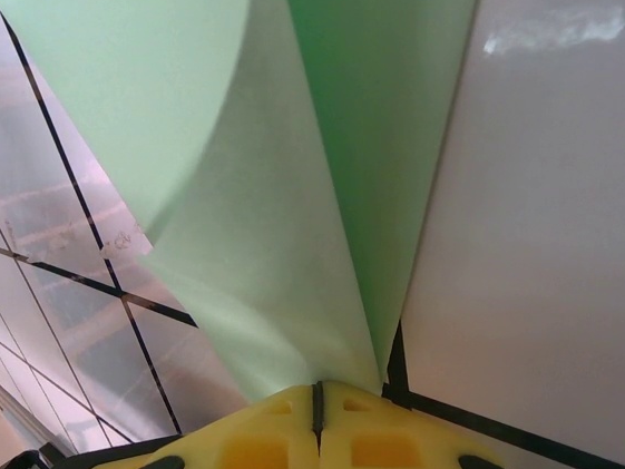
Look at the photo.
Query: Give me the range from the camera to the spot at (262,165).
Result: 7.3 cm or so.
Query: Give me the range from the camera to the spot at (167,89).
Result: 8.0 cm or so.
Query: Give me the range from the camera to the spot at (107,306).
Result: 15.4 cm or so.
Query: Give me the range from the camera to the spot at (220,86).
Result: 7.1 cm or so.
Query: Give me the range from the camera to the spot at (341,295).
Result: 7.7 cm or so.
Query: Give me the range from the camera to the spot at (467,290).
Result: 6.2 cm or so.
